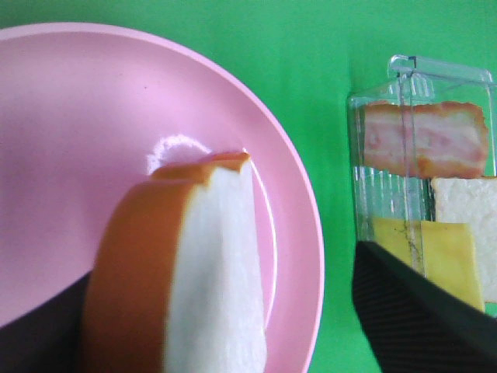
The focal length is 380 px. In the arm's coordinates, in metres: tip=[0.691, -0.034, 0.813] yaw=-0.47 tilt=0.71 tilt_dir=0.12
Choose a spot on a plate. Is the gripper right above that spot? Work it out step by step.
Plate: at (104, 102)
Going straight down, the gripper lands at: (149, 235)
Offset right in the image: about -0.024 m
Offset up in the image: about 0.060 m
Image right, in the arm's axes = (cos(yaw), sin(yaw)) = (cos(-0.47), sin(-0.47)) = (0.892, -0.453)
Image up, in the arm's axes = (-sin(yaw), cos(yaw)) = (0.453, 0.892)
Move = offset right * image right + offset up * image up = -0.024 * (0.892, -0.453) + 0.060 * (0.453, 0.892) = (0.006, 0.064) m
New position = tip + move = (0.691, -0.034) + (0.006, 0.064) = (0.697, 0.030) m
Length of the move = sqrt(0.006^2 + 0.064^2) = 0.064 m
Lined up (within 0.02 m)? 0.064 >= 0.02, so no
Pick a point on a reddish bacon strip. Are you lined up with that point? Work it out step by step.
Reddish bacon strip: at (451, 132)
Going straight down, the gripper lands at: (149, 235)
Offset right in the image: about 0.145 m
Offset up in the image: about 0.055 m
Image right, in the arm's axes = (cos(yaw), sin(yaw)) = (cos(-0.47), sin(-0.47)) = (0.892, -0.453)
Image up, in the arm's axes = (-sin(yaw), cos(yaw)) = (0.453, 0.892)
Move = offset right * image right + offset up * image up = 0.145 * (0.892, -0.453) + 0.055 * (0.453, 0.892) = (0.154, -0.017) m
New position = tip + move = (0.691, -0.034) + (0.154, -0.017) = (0.845, -0.051) m
Length of the move = sqrt(0.154^2 + (-0.017)^2) = 0.155 m
Lined up (within 0.02 m)? 0.155 >= 0.02, so no
